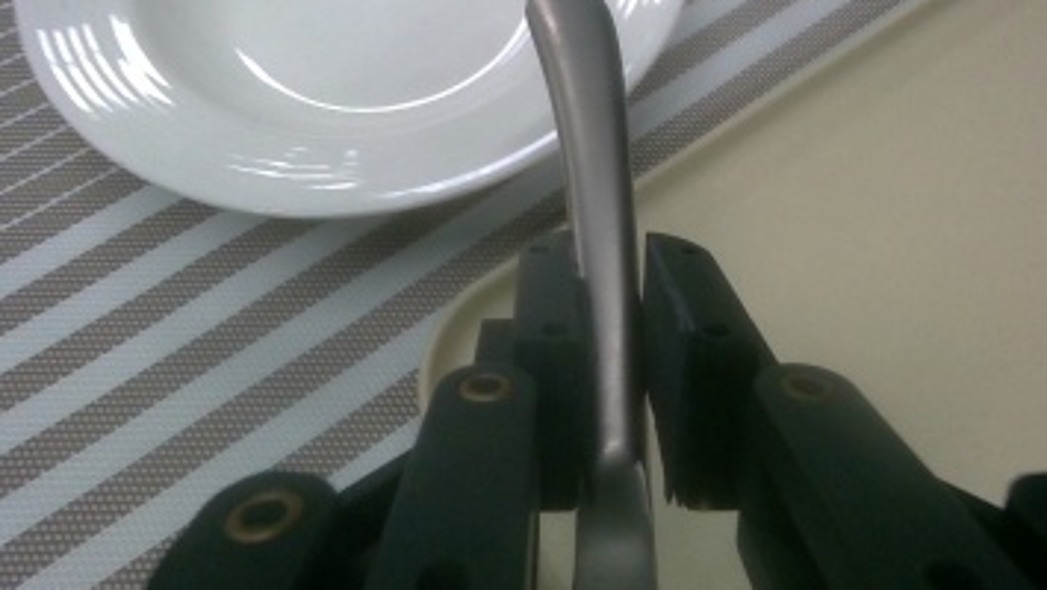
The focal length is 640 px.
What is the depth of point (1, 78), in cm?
21.8
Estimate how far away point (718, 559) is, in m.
0.165
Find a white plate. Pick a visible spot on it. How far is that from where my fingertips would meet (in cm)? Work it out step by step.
Where the fingertips would meet: pixel (603, 290), depth ≈ 11.4 cm
White plate: pixel (275, 42), depth ≈ 22.0 cm
Ahead = object depth − fingertip depth = 22.0 − 11.4 = 10.6 cm
Right of the fingertips ≈ -10.4 cm
Down from the fingertips ≈ -7.8 cm
Total distance = √(ahead² + right² + down²) = √(10.6² + (-10.4)² + (-7.8)²) = 16.8 cm
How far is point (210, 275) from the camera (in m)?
0.192
